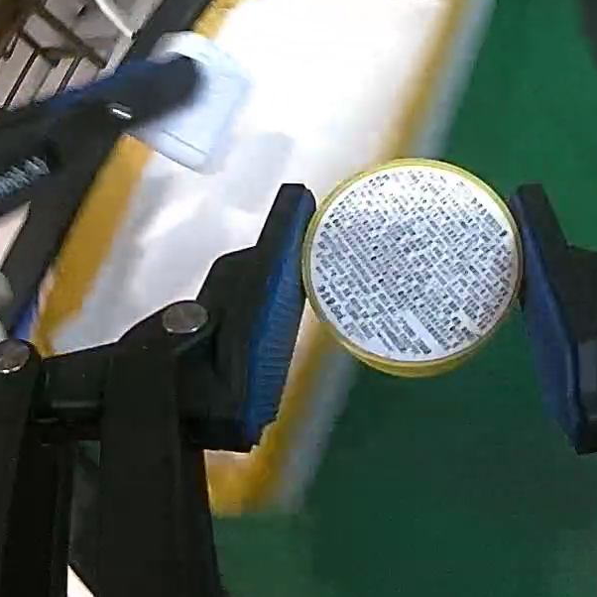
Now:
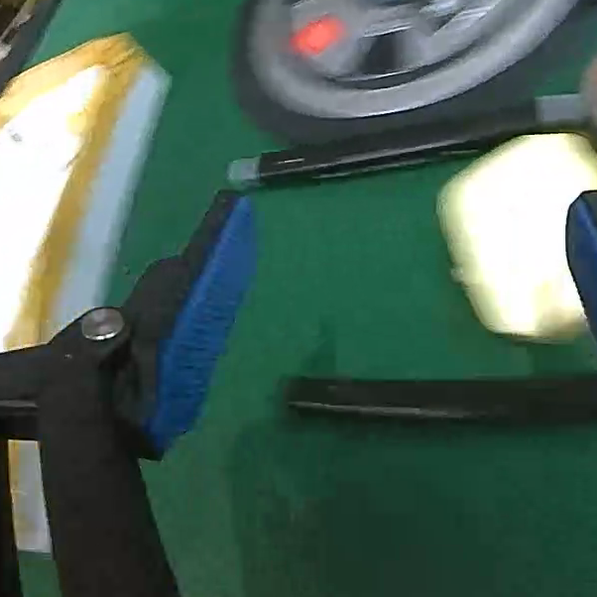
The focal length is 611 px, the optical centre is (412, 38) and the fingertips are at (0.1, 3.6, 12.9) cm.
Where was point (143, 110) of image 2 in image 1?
[473, 27]
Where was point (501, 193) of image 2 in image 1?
out of view
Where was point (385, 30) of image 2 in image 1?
out of view
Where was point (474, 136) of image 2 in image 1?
out of view
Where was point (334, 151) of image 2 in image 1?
out of view
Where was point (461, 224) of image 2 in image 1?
out of view
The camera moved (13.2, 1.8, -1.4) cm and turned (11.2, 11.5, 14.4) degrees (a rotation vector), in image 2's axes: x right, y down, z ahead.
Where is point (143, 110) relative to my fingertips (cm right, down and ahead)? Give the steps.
Same point in image 1: (473, 27)
Lens distortion: too large to triangulate
Depth ≈ 33.5 cm
Right of the camera ≈ -15.9 cm
Down from the camera ≈ 4.3 cm
From the fingertips = (right, down, depth) − fingertips = (-15.9, 4.3, 33.5) − (0.1, 3.6, 12.9) = (-16.0, 0.7, 20.6) cm
Would the fingertips close on that exact spot? no
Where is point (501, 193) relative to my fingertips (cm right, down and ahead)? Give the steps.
Same point in image 1: out of view, so can't triangulate
Depth ≈ 19.7 cm
Right of the camera ≈ 3.0 cm
Down from the camera ≈ 5.2 cm
From the fingertips = (right, down, depth) − fingertips = (3.0, 5.2, 19.7) − (0.1, 3.6, 12.9) = (2.9, 1.6, 6.8) cm
Would the fingertips close on that exact spot? no
